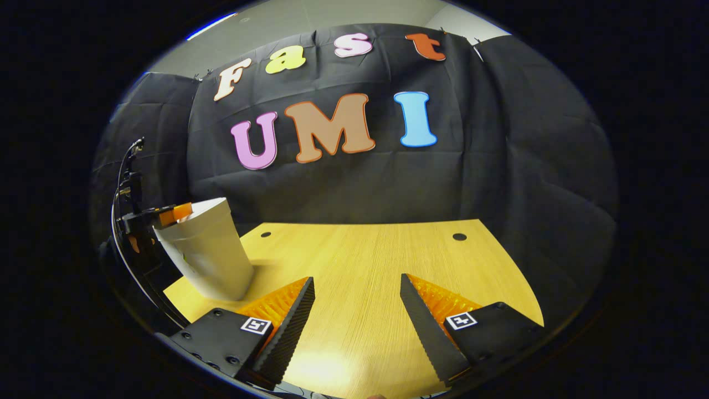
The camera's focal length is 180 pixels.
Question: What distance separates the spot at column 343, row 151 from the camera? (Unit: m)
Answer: The camera is 0.694 meters from the spot at column 343, row 151.

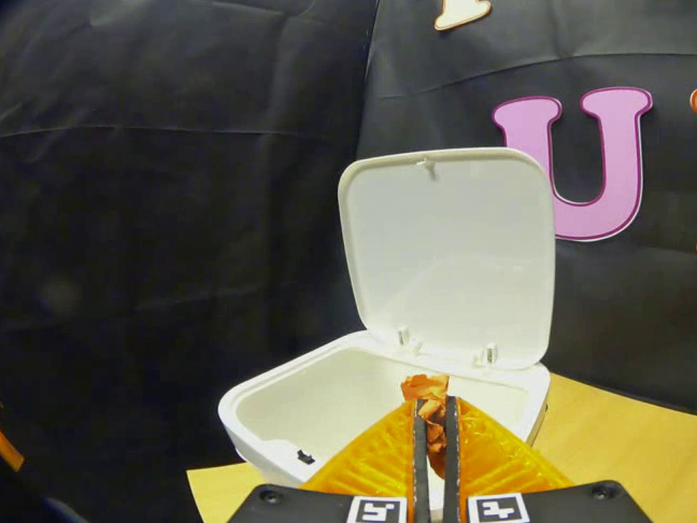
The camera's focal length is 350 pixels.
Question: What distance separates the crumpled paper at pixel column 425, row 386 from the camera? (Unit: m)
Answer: The camera is 0.138 meters from the crumpled paper at pixel column 425, row 386.

